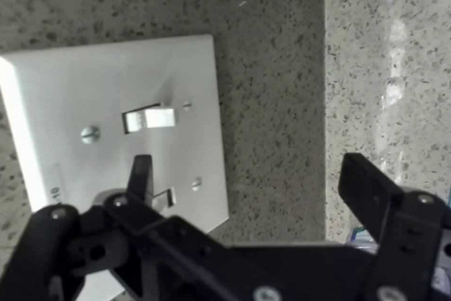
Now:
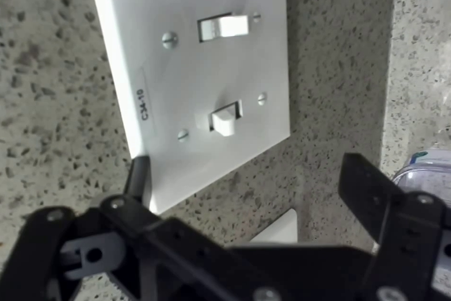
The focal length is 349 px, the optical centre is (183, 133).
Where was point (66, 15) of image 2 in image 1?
out of view
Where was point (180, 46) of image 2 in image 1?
[103, 140]
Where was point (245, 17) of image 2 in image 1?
[171, 110]
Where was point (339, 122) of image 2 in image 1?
[281, 199]
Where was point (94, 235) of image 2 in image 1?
on the gripper
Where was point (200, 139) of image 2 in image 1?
hidden
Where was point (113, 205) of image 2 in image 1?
on the gripper
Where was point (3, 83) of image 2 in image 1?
out of view
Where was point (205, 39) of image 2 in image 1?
[130, 130]
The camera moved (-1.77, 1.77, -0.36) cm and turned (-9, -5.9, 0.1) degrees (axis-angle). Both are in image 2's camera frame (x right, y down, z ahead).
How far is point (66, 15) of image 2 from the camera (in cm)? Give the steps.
In image 1: out of view, so can't triangulate
Estimated depth ≈ 12.5 cm
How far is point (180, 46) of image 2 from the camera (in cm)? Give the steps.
In image 1: (103, 140)
Lens distortion: small
Without the rotation = (103, 140) rotated by (9, 5.9, -0.1) degrees = (140, 85)
Parallax in x = 140 − 180 = -40 px
Pixels from centre = 140 − 183 = -43 px
Depth = (focal length × move right − pixels from centre × move ahead) / parallax = (349 × (-1.77) − (-43) × (-0.36)) / (-40) = (-617.73 − 15.48) / (-40) = -633.21 / (-40) = 15.8 cm
